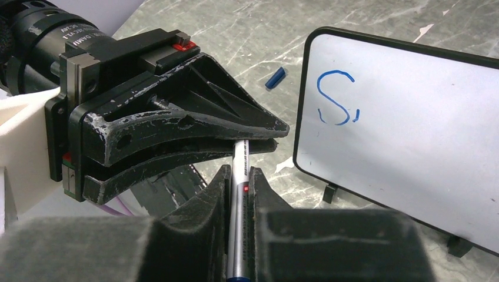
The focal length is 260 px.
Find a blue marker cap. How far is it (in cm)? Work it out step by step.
Location: (279, 74)
Edges: (267, 88), (284, 69)
Span in pixels = √((284 - 267)² + (88 - 69)²) = 25 px
Actual span ≈ 4.2 cm
Depth = focal length · actual span / span in pixels = 260 · 4.2 / 25 = 43.7 cm
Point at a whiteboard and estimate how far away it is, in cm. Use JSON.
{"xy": [397, 139], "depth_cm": 25.7}
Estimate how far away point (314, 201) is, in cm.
38.2
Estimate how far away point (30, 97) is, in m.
0.095
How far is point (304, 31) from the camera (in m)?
0.444
